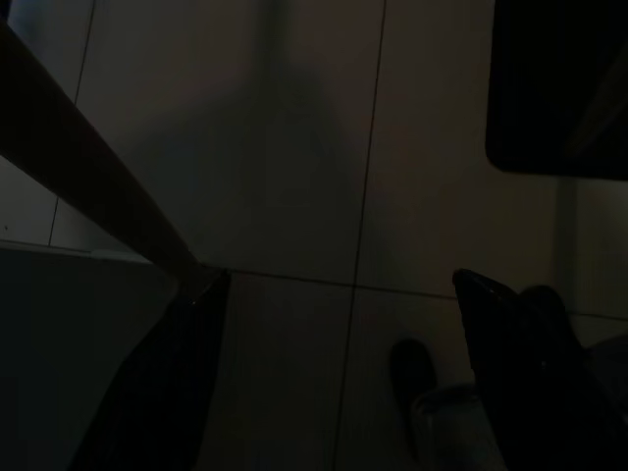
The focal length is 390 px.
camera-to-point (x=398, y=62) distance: 0.682 m
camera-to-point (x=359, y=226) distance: 0.665 m
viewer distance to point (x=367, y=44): 0.690 m
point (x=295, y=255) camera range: 0.671 m
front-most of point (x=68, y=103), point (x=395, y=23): Point (x=68, y=103)
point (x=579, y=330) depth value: 0.616 m
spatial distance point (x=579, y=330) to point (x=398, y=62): 0.532 m
